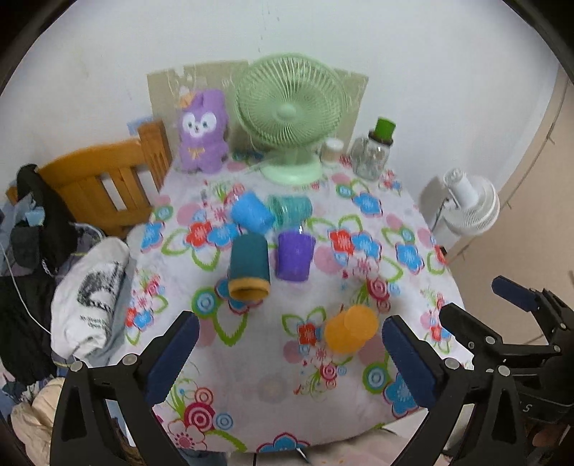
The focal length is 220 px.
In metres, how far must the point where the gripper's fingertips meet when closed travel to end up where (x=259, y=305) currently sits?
0.242

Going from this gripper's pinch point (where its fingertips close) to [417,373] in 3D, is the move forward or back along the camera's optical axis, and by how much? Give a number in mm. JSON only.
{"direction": "back", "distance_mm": 60}

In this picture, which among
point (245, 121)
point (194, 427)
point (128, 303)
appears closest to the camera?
point (194, 427)

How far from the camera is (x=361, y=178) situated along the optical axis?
60.0 centimetres

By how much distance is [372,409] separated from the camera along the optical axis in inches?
10.67

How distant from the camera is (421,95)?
48.0cm

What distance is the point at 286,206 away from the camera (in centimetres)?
40.5

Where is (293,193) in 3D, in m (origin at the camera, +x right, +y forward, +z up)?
(0.012, 0.526, 0.139)

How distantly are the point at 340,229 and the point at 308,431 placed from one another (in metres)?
0.400

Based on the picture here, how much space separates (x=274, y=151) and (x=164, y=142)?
324 millimetres

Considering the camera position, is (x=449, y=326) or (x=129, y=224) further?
(x=129, y=224)

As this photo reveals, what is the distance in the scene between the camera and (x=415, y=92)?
0.474 metres

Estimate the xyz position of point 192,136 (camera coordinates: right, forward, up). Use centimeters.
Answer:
(-23.8, 45.5, 28.2)

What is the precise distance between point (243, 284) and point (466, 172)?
3.674 ft

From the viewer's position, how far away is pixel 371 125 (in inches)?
23.06

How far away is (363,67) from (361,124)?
0.192m

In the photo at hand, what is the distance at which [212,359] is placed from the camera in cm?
29.8

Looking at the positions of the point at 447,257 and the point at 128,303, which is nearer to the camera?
the point at 128,303

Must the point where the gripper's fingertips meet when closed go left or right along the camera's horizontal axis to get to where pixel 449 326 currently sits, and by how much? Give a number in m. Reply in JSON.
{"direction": "right", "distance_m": 0.108}

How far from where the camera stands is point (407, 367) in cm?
7.9

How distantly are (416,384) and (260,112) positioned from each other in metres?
0.432

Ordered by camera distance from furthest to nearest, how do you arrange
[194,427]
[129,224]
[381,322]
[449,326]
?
1. [129,224]
2. [381,322]
3. [194,427]
4. [449,326]

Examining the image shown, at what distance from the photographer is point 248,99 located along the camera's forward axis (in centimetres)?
33.0

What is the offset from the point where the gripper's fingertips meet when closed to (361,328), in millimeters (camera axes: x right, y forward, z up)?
(97, 143, -71)

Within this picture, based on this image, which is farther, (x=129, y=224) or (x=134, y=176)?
(x=129, y=224)

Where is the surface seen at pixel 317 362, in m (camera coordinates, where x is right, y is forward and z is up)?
(0.045, 0.314, -0.178)

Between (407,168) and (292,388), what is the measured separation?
84.0 cm
